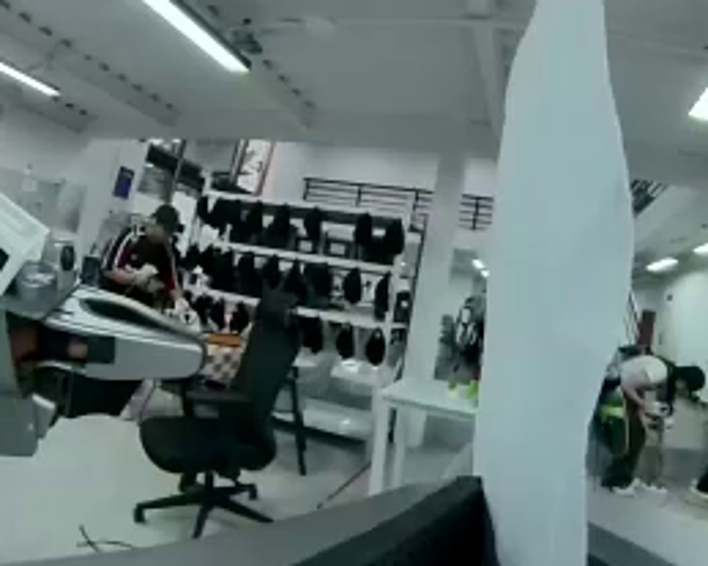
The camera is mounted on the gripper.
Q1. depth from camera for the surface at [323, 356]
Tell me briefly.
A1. The depth of the surface at [323, 356] is 316.5 centimetres.

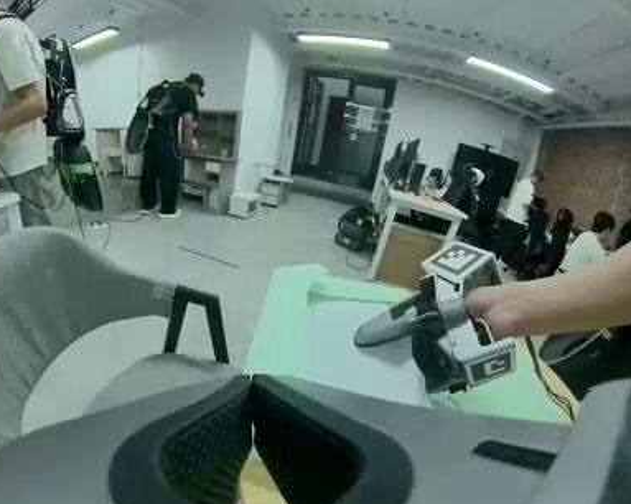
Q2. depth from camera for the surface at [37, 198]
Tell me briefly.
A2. The depth of the surface at [37, 198] is 59.2 centimetres.

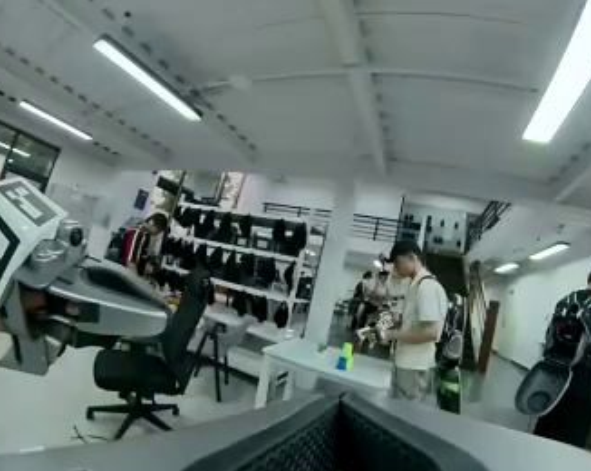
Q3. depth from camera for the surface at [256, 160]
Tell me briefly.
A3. The depth of the surface at [256, 160] is 393.5 centimetres.

